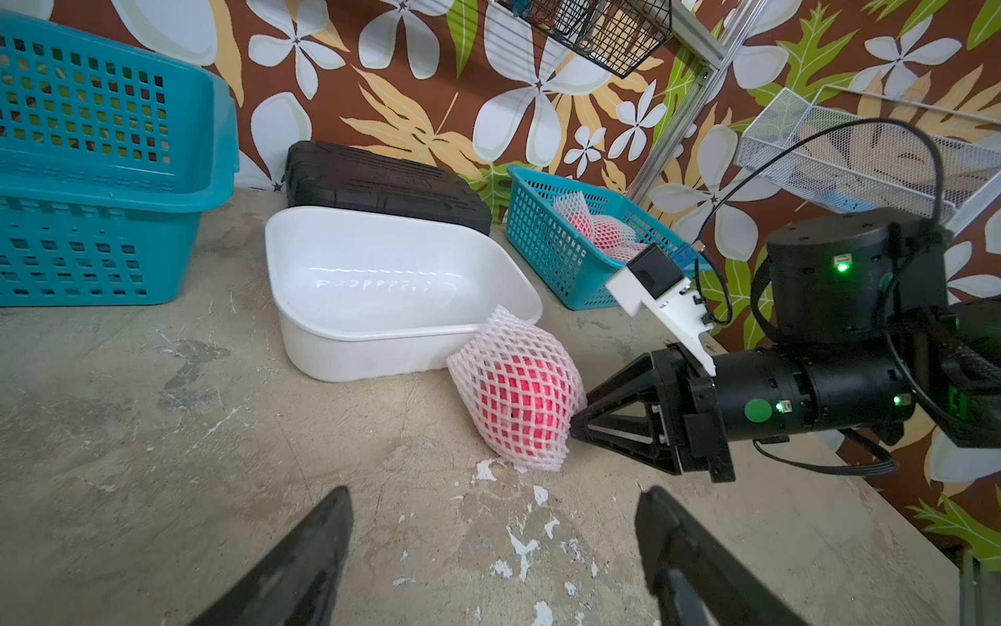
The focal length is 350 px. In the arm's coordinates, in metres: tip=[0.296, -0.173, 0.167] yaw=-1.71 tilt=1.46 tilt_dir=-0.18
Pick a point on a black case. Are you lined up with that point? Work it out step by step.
Black case: pixel (335, 175)
Spot straight below the gripper: below the picture
Gap right in the picture ≈ -0.164 m
Gap up in the picture ≈ 0.347 m
Picture right, in the arm's axes = (cos(yaw), sin(yaw)) = (cos(-1.71), sin(-1.71)) = (-0.139, -0.990)
Picture up, in the arm's axes = (-sin(yaw), cos(yaw)) = (0.990, -0.139)
Move = gap right × picture right + gap up × picture up = -0.164 × (-0.139, -0.990) + 0.347 × (0.990, -0.139) = (0.366, 0.114) m
New position = tip + move = (0.296, -0.173) + (0.366, 0.114) = (0.662, -0.059) m
Length of the move = √(0.366² + 0.114²) = 0.383 m
Lined up (within 0.02 m)? 0.383 ≥ 0.02, so no
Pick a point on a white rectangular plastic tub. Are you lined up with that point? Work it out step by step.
White rectangular plastic tub: pixel (387, 288)
Spot straight below the gripper: below the picture
Gap right in the picture ≈ -0.073 m
Gap up in the picture ≈ 0.283 m
Picture right, in the arm's axes = (cos(yaw), sin(yaw)) = (cos(-1.71), sin(-1.71)) = (-0.139, -0.990)
Picture up, in the arm's axes = (-sin(yaw), cos(yaw)) = (0.990, -0.139)
Move = gap right × picture right + gap up × picture up = -0.073 × (-0.139, -0.990) + 0.283 × (0.990, -0.139) = (0.290, 0.033) m
New position = tip + move = (0.296, -0.173) + (0.290, 0.033) = (0.586, -0.140) m
Length of the move = √(0.290² + 0.033²) = 0.292 m
Lined up (within 0.02 m)? 0.292 ≥ 0.02, so no
